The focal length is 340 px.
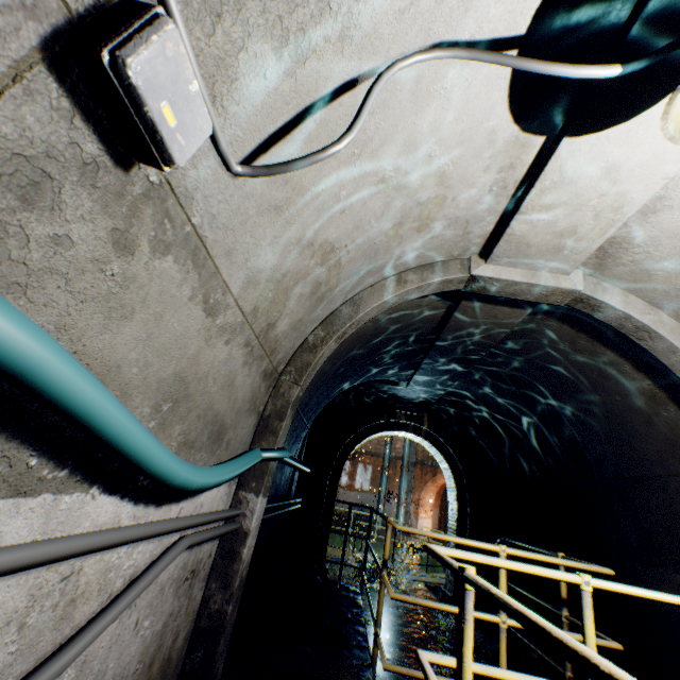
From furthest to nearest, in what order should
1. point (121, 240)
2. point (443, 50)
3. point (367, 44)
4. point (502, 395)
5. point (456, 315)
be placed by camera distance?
1. point (502, 395)
2. point (456, 315)
3. point (443, 50)
4. point (367, 44)
5. point (121, 240)

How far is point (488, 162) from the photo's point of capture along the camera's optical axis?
2453 millimetres

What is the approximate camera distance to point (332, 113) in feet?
5.25

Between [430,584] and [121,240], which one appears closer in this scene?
[121,240]

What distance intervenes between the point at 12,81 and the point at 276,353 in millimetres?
2163

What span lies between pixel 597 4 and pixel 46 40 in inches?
92.7

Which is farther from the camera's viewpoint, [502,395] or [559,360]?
[502,395]

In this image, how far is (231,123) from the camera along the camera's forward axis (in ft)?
4.04

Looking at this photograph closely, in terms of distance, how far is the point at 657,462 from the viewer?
13.1ft

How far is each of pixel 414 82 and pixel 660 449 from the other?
15.5ft

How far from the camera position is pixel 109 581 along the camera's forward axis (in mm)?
1339

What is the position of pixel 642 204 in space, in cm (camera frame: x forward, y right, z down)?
(252, 224, -101)

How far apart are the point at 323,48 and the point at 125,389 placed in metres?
1.50

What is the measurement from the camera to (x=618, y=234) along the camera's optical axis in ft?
9.55

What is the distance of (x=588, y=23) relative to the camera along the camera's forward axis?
174 centimetres

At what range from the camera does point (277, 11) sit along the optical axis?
1.13 metres

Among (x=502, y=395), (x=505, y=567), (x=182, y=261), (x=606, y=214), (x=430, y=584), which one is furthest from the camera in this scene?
(x=430, y=584)

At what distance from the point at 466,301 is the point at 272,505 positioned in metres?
3.20

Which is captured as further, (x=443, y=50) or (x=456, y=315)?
(x=456, y=315)

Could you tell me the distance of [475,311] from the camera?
4.28 meters

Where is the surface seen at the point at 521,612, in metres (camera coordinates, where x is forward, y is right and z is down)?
(0.92, 0.49, 0.74)

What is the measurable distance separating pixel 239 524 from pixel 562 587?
3.28 m

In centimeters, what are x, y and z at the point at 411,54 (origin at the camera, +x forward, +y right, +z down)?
(159, 33, -133)
